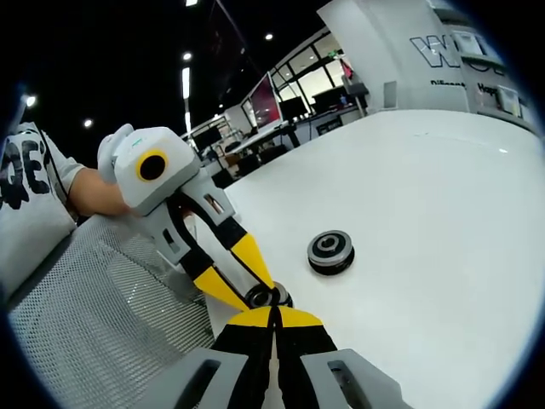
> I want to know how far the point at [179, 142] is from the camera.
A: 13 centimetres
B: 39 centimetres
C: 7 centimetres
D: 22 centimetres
A
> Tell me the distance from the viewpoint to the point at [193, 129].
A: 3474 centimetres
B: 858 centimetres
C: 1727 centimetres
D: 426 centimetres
D
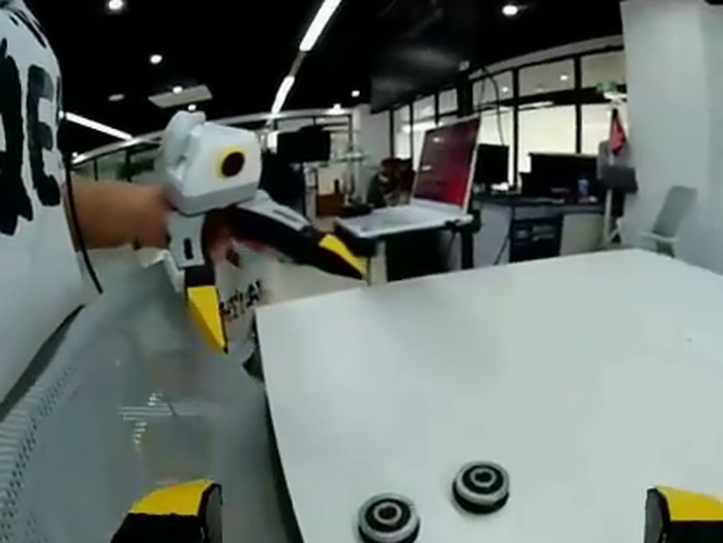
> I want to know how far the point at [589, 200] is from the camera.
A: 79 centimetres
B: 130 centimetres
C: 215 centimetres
C
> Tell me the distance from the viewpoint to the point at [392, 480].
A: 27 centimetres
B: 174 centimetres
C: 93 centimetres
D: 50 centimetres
A
